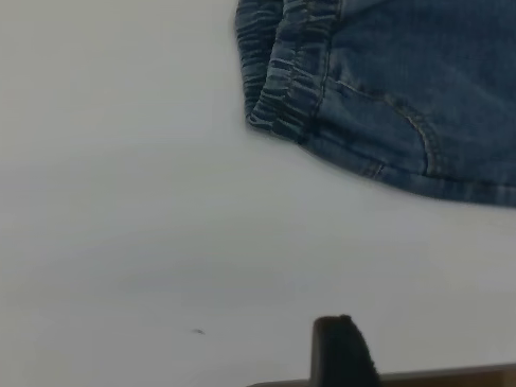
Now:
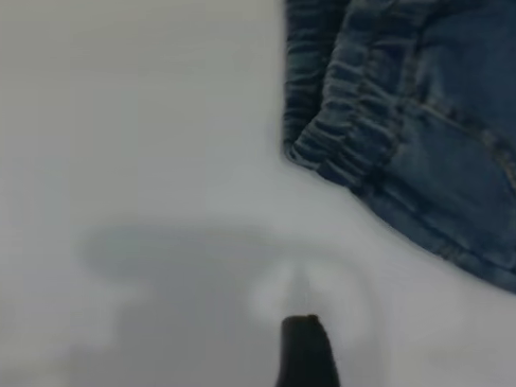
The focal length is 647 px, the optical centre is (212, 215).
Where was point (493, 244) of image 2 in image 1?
[406, 162]
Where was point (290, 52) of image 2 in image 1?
[244, 65]
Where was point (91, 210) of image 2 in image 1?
[113, 175]
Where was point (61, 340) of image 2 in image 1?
[95, 257]
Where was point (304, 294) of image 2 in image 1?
[275, 214]
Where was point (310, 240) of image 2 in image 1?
[275, 180]
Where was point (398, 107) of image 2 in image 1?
[321, 83]
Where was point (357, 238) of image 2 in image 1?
[309, 176]
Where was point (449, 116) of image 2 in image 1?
[359, 89]
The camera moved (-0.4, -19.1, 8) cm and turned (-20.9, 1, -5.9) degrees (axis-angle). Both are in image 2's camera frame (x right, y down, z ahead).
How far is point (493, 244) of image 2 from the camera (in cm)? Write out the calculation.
In image 1: (406, 162)
Lens distortion: small
Corrected for the turn = (406, 162) rotated by (20.9, -1, 5.9) degrees = (430, -70)
Shift in y = -70 − 244 = -314 px
Pixels from centre = -70 − 215 = -285 px
Depth = (focal length × move down − pixels from centre × move ahead) / shift = (647 × (-19.1) − (-285) × 8) / (-314) = (-12357.7 − (-2280)) / (-314) = -10077.7 / (-314) = 32.1 cm
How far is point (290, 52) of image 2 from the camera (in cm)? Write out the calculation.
In image 1: (244, 65)
Lens distortion: small
Corrected for the turn = (244, 65) rotated by (20.9, -1, 5.9) degrees = (269, -215)
Shift in y = -215 − 52 = -267 px
Pixels from centre = -215 − 215 = -430 px
Depth = (focal length × move down − pixels from centre × move ahead) / shift = (647 × (-19.1) − (-430) × 8) / (-267) = (-12357.7 − (-3440)) / (-267) = -8917.7 / (-267) = 33.4 cm
